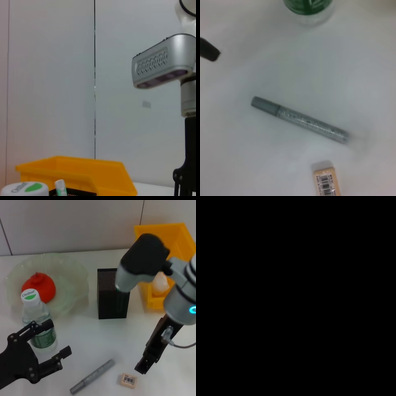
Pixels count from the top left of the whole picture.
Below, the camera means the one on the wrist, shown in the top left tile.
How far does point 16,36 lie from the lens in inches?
24.16

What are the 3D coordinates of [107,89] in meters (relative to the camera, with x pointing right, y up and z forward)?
(0.035, 0.030, 0.895)

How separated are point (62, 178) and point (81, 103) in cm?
41.2

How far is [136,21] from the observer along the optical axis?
86.3 cm

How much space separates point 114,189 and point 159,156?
0.317 meters

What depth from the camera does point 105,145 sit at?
0.890m

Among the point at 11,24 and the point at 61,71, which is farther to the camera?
the point at 61,71

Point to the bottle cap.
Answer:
[24, 188]

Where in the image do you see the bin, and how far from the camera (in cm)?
(73, 173), 44.4 cm

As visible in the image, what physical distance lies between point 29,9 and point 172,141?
57.3 centimetres

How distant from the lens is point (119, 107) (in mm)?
874

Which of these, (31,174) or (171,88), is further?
(171,88)

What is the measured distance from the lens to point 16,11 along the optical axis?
2.026 ft

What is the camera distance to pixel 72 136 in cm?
79.8

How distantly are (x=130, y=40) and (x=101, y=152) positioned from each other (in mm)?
410

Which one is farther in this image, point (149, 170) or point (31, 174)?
point (149, 170)

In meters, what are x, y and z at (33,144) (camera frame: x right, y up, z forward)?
(-0.167, -0.122, 0.648)

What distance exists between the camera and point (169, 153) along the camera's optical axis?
79.8 cm

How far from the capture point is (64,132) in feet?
2.497
